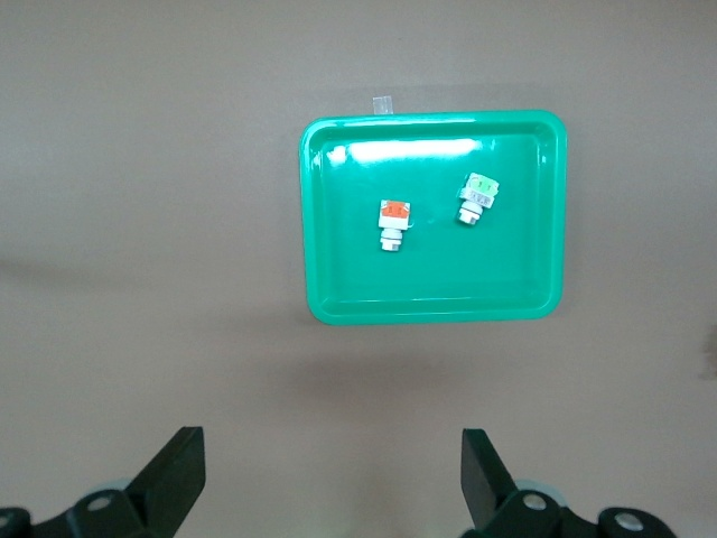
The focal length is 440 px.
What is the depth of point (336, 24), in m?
0.55
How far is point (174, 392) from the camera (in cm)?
62.3
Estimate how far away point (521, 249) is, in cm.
58.5
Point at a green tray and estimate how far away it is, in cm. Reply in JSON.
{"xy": [491, 269], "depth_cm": 59.0}
